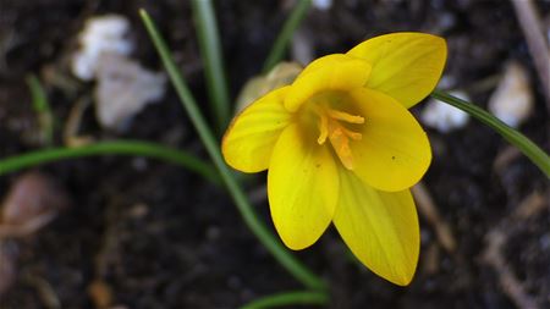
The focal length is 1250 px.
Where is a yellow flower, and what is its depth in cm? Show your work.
Position in the image: (347, 148)
Edges: (308, 246), (374, 38)
Apparent size = √((374 - 308)² + (246 - 38)²) = 218 px
Physical size ≈ 3.8 cm
Depth = focal length × physical size / apparent size = 1250 × 3.8 / 218 = 21.8 cm
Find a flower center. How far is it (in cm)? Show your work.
Position in the image: (337, 132)
Edges: (326, 106), (352, 169)
Apparent size = √((352 - 326)² + (169 - 106)²) = 68 px
Physical size ≈ 1.2 cm
Depth = focal length × physical size / apparent size = 1250 × 1.2 / 68 = 22.1 cm
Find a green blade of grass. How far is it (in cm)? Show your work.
Position in the image: (225, 171)
Edges: (139, 12), (313, 288)
Apparent size = √((313 - 139)² + (288 - 12)²) = 326 px
Physical size ≈ 6.6 cm
Depth = focal length × physical size / apparent size = 1250 × 6.6 / 326 = 25.3 cm
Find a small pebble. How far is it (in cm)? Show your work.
Position in the image: (124, 90)
Edges: (102, 126), (139, 65)
Apparent size = √((139 - 102)² + (126 - 65)²) = 71 px
Physical size ≈ 1.7 cm
Depth = focal length × physical size / apparent size = 1250 × 1.7 / 71 = 29.9 cm
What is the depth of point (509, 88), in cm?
28.3
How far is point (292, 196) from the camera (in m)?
0.221
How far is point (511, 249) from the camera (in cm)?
26.2
